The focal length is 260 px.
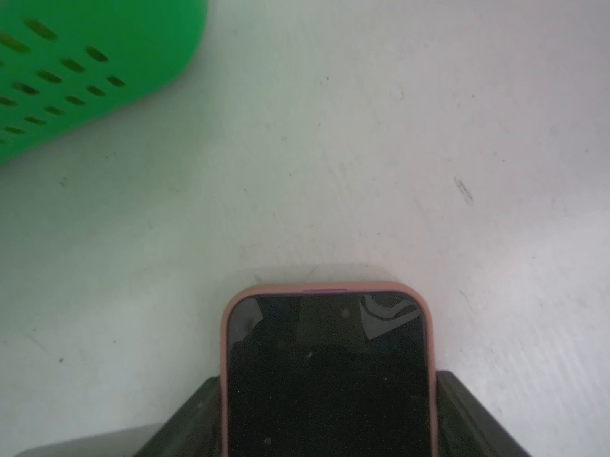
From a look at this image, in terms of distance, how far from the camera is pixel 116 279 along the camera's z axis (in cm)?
10.1

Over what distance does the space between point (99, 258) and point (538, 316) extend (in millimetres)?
172

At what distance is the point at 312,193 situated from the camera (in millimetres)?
102

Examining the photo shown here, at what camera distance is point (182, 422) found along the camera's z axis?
6.8cm

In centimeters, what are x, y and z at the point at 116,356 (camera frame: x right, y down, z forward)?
(-7.4, 4.7, 9.8)

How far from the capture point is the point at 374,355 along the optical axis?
0.08 m

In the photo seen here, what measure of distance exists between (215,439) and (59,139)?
0.407ft

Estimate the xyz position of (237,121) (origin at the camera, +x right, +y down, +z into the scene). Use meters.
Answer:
(-0.028, -0.041, 0.105)

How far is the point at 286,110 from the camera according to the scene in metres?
0.10

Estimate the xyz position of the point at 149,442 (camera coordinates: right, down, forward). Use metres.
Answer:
(-0.038, 0.048, 0.060)

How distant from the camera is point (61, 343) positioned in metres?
0.10

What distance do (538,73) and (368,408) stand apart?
136 mm

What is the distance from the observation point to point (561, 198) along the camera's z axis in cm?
10.0

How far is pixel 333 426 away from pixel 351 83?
0.390 feet

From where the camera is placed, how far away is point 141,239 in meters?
0.10

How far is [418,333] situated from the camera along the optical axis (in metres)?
0.08

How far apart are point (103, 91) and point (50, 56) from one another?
0.060ft

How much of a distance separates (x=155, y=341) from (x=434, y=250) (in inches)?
4.49
